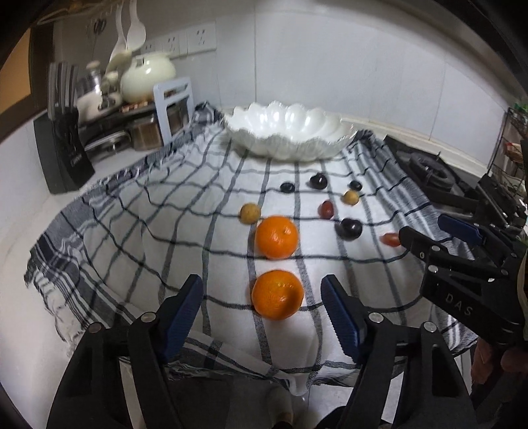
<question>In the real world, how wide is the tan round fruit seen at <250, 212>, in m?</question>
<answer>0.025m.</answer>
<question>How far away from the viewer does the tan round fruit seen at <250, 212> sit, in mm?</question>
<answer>245mm.</answer>
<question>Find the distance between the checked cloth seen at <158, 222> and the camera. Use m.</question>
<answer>0.259m.</answer>
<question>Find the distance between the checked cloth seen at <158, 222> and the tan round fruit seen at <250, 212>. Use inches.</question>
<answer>5.2in.</answer>
